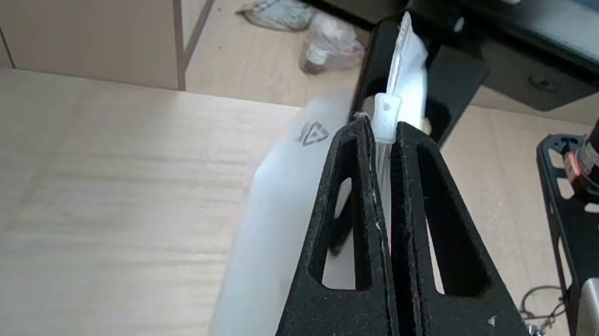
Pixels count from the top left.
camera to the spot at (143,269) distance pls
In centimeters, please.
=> Estimated at 29.8 centimeters.
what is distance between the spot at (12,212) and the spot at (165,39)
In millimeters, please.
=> My estimate is 150 millimeters.
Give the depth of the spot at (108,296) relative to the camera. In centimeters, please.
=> Around 28.6 centimeters.
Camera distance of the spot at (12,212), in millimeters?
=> About 313 millimeters.
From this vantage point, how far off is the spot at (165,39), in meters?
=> It's roughly 0.364 meters from the lens.
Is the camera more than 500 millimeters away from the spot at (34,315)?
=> no
